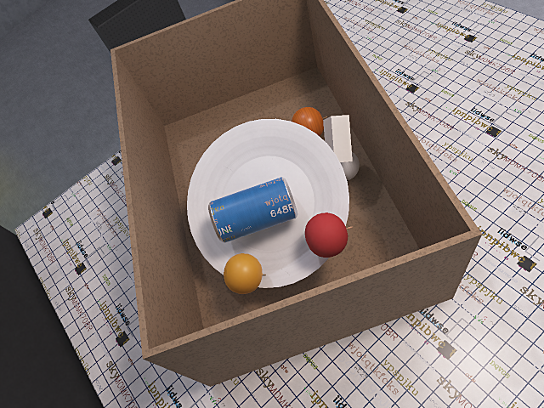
(1) Tell me if the plate at (258, 164) is nearer to the camera than 200 cm. (yes/no)
Solution: yes
(2) distance camera the can at (252, 210)
Solution: 58.9 cm
(3) Identify whichever of the block at (338, 136) and the surface at (241, 65) lies farther from the camera.
Solution: the surface at (241, 65)
